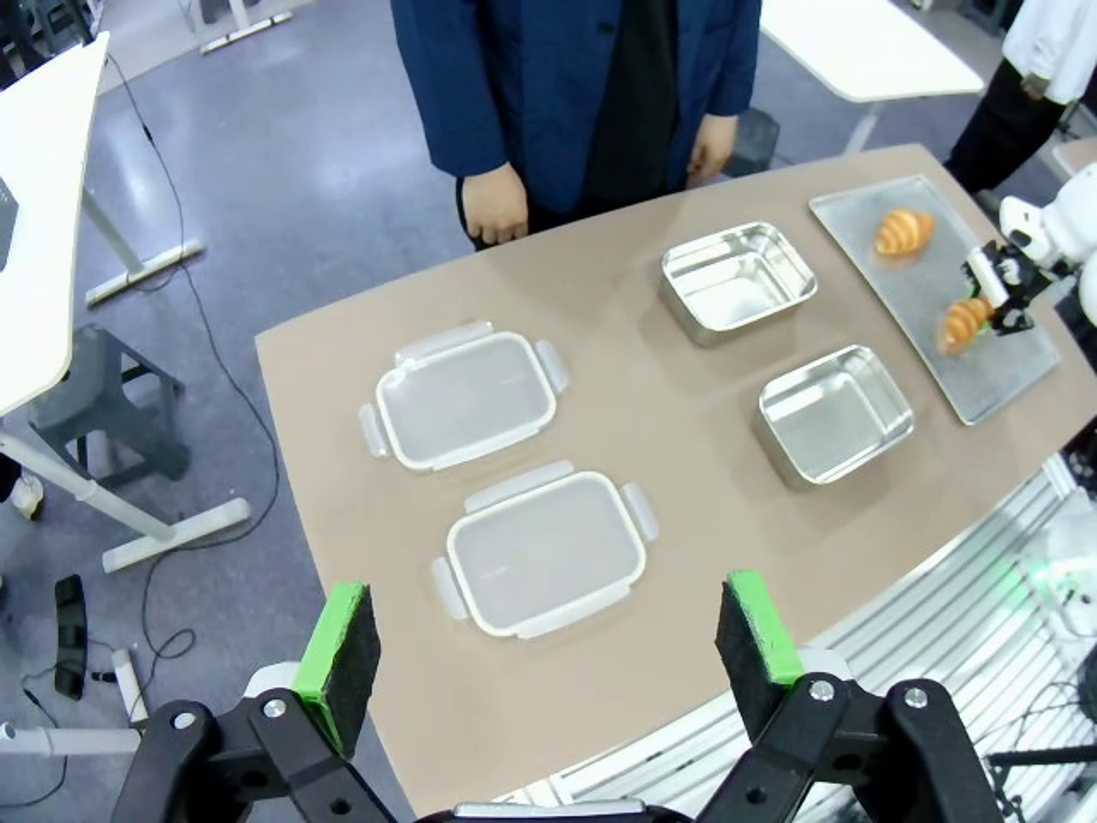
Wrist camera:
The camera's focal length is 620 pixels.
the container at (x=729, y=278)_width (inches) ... 4.9
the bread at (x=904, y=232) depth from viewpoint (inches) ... 31.4
